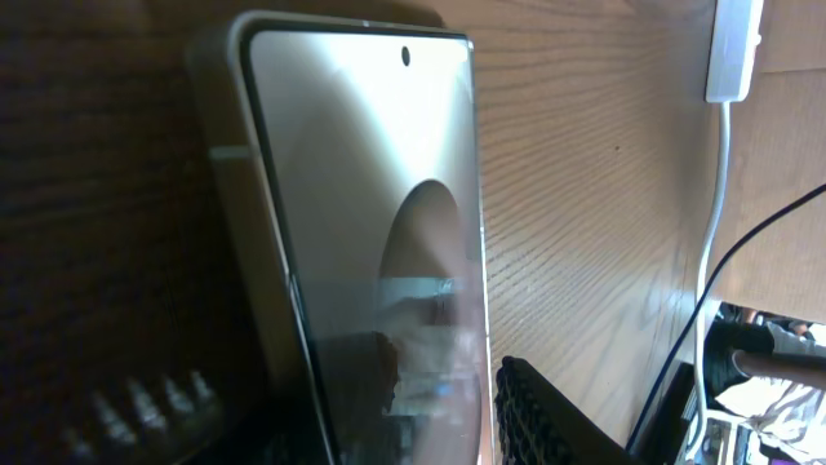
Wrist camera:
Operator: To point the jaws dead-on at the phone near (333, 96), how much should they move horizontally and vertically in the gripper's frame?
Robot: left 0.5 inches, up 2.4 inches
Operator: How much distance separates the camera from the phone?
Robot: about 2.8 inches
